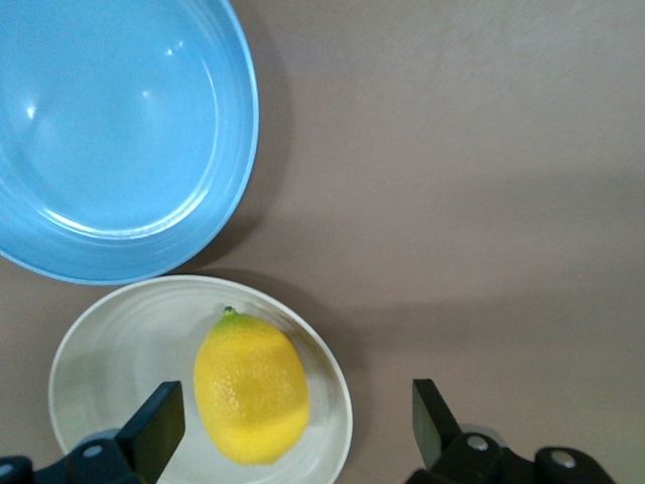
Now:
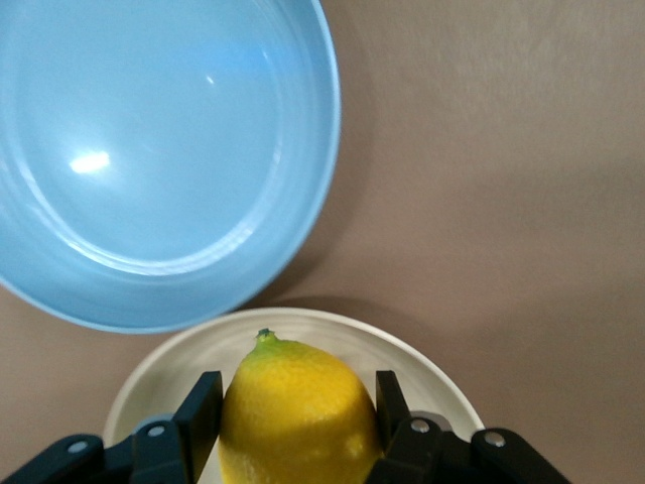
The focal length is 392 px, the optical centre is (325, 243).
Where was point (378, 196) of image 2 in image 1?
[286, 198]
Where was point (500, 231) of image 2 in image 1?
[373, 236]
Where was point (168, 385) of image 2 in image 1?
[109, 326]
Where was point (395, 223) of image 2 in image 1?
[297, 220]
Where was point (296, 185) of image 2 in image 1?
[221, 184]
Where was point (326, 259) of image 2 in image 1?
[242, 241]
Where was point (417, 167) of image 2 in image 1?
[317, 181]
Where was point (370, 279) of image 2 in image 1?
[274, 260]
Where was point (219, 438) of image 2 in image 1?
on the gripper
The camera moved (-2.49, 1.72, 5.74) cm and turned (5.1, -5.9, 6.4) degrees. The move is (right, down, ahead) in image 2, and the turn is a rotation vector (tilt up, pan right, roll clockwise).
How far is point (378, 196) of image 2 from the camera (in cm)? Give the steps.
Same point in image 1: (286, 198)
Lens distortion: small
With the camera's turn undone = (286, 198) rotated by (-5.1, 5.9, -6.4) degrees = (324, 236)
Shift in x = 324 - 378 = -54 px
Pixels from centre = 324 - 325 = -1 px
Depth = (focal length × move right - pixels from centre × move ahead) / shift = (392 × (-2.49) - (-1) × 5.74) / (-54) = (-976.08 - (-5.74)) / (-54) = -970.34 / (-54) = 18.0 cm
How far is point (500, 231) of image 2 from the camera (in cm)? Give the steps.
Same point in image 1: (373, 236)
Lens distortion: small
With the camera's turn undone = (373, 236) rotated by (-5.1, 5.9, -6.4) degrees = (416, 263)
Shift in x = 416 - 500 = -84 px
Pixels from centre = 416 - 325 = 91 px
Depth = (focal length × move right - pixels from centre × move ahead) / shift = (392 × (-2.49) - 91 × 5.74) / (-84) = (-976.08 - 522.34) / (-84) = -1498.42 / (-84) = 17.8 cm
